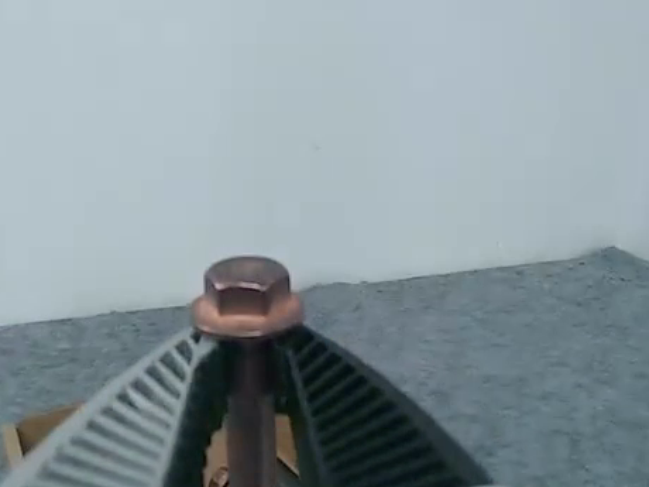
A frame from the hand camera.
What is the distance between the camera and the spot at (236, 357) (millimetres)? About 116 mm from the camera.
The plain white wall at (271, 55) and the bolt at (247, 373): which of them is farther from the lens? The plain white wall is more distant.
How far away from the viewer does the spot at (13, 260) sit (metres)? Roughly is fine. The camera is 0.44 m from the spot at (13, 260).
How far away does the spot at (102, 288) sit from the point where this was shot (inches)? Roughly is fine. It's 19 in away.
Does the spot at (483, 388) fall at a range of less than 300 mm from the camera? Nope
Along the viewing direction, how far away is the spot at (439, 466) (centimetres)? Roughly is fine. The depth is 8 cm.
